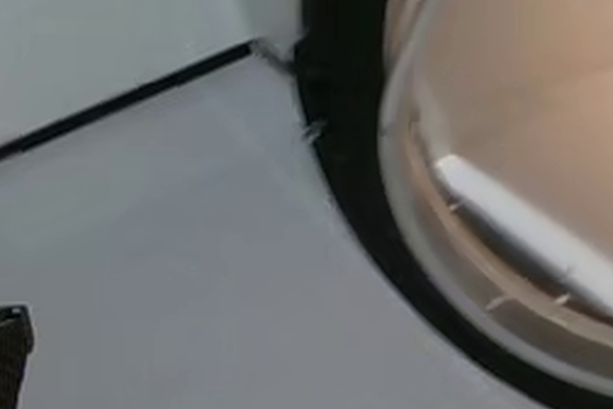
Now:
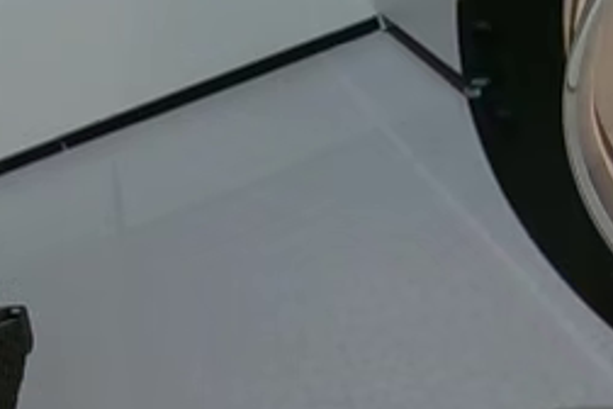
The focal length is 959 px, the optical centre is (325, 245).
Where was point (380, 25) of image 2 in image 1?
[253, 50]
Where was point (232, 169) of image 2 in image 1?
[109, 198]
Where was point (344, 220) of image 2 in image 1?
[221, 246]
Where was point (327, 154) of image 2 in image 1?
[203, 180]
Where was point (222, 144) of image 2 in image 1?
[99, 174]
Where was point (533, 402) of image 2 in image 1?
out of view
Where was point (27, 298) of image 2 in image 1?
out of view
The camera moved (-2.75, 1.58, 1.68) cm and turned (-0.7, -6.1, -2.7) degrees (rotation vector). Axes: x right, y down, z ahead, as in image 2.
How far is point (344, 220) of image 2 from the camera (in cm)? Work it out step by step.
In image 1: (221, 246)
Lens distortion: small
Without the rotation = (221, 246) rotated by (0.7, 6.1, 2.7) degrees = (324, 232)
Shift in x = 324 - 344 = -20 px
Pixels from centre = 324 - 325 = -1 px
Depth = (focal length · move right - pixels from centre · move ahead) / shift = (959 · (-2.75) - (-1) · 1.68) / (-20) = (-2637.25 - (-1.68)) / (-20) = -2635.57 / (-20) = 131.8 cm
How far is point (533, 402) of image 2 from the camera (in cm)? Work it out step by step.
In image 1: out of view, so can't triangulate
Depth by eye ≈ 92.1 cm
